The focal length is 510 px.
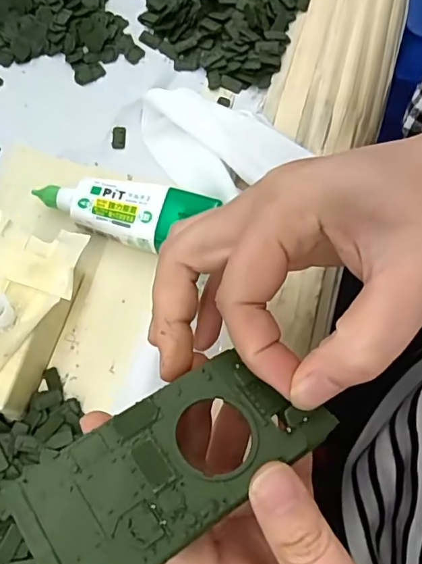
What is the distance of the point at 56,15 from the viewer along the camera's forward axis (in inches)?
12.51

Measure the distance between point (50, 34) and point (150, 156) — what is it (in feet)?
0.35

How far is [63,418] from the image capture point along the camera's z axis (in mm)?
233

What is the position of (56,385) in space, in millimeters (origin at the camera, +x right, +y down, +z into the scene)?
(-76, 51, 245)

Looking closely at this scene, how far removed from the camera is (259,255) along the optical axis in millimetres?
169

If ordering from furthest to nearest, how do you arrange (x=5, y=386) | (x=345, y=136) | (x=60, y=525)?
(x=345, y=136) > (x=5, y=386) > (x=60, y=525)

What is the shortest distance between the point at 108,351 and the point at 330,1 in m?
0.25

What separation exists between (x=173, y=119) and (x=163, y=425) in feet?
0.59

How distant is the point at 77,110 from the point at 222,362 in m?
0.20

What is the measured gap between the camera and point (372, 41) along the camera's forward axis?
0.32 metres

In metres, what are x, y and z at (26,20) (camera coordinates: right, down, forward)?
(-0.114, -0.161, 0.317)

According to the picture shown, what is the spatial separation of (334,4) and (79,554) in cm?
32.9

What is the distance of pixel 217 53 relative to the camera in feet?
1.02

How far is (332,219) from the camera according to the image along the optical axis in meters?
0.17

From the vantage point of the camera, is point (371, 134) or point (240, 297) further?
point (371, 134)

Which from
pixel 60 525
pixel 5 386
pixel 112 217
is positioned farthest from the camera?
pixel 112 217

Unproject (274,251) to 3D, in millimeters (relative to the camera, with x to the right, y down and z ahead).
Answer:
(21, -10, 169)

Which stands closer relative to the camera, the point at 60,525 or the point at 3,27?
the point at 60,525

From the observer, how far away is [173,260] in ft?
0.62

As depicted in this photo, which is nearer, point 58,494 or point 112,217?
point 58,494

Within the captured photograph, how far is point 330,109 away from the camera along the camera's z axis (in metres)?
0.30

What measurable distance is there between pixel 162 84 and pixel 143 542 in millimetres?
255

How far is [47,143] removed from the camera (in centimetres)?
29.5
